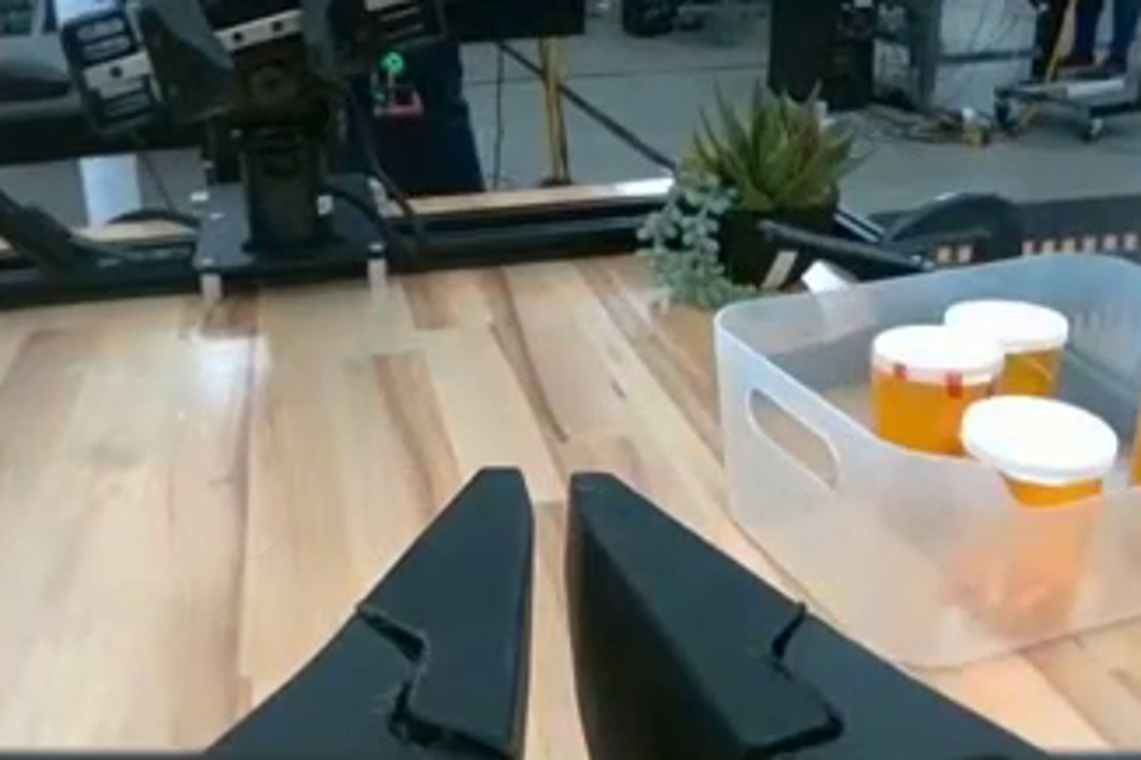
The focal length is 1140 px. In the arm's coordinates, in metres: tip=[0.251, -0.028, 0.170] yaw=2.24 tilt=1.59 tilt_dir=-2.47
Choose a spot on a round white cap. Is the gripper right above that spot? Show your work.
Round white cap: at (929, 351)
Where the gripper would land: below the picture
Offset right in the picture ≈ 0.160 m
Offset up in the picture ≈ 0.301 m
Picture right, in the arm's axes = (cos(yaw), sin(yaw)) = (cos(2.24), sin(2.24)) = (-0.620, 0.784)
Picture up, in the arm's axes = (-sin(yaw), cos(yaw)) = (-0.784, -0.620)
Move = offset right · picture right + offset up · picture up = 0.160 · (-0.620, 0.784) + 0.301 · (-0.784, -0.620) = (-0.335, -0.061) m
Goal = tip + move = (0.251, -0.028) + (-0.335, -0.061) = (-0.084, -0.089) m
Distance to move = √((-0.335)² + (-0.061)²) = 0.341 m
Lined up (within 0.02 m)? 0.341 ≥ 0.02, so no
